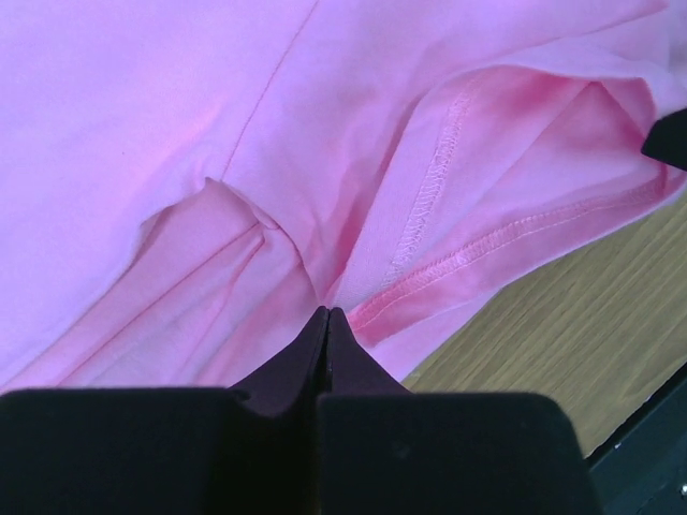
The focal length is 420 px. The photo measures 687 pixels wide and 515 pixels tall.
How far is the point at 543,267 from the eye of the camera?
215 mm

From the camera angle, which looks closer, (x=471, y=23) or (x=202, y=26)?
(x=202, y=26)

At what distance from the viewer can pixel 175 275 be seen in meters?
0.17

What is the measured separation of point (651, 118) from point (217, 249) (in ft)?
0.57

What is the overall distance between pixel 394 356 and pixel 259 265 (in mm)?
73

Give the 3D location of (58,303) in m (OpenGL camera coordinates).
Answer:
(-0.111, -0.016, -0.160)

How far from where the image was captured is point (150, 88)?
0.463 ft

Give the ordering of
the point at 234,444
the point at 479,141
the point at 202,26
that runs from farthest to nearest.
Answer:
the point at 479,141, the point at 202,26, the point at 234,444

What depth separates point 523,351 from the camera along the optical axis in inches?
9.05

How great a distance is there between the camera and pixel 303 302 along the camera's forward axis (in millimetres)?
172

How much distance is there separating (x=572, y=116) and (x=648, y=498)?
0.28m

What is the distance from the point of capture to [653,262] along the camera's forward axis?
0.761 ft

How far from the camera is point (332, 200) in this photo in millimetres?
160

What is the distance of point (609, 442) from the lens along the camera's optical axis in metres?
0.27

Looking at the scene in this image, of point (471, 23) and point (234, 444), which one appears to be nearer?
point (234, 444)

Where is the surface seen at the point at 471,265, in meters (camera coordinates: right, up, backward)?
(0.053, -0.001, -0.177)

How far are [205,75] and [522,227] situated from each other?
5.39 inches

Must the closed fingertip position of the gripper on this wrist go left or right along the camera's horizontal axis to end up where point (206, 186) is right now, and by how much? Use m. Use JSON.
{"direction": "left", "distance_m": 0.045}

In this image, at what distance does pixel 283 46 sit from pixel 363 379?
117mm

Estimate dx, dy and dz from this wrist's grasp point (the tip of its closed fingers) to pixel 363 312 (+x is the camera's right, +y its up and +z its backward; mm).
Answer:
(13, -1, -21)

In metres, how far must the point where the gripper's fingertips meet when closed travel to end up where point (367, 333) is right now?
0.03

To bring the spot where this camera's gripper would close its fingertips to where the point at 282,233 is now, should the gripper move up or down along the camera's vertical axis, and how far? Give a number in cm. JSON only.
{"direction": "up", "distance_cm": 3.0}

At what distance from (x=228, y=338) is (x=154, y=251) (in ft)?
0.15

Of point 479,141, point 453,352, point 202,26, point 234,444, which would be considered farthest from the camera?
point 453,352

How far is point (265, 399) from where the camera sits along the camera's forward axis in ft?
0.23

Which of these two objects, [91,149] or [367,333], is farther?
[367,333]

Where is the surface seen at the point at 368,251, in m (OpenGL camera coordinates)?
(0.008, 0.004, -0.151)
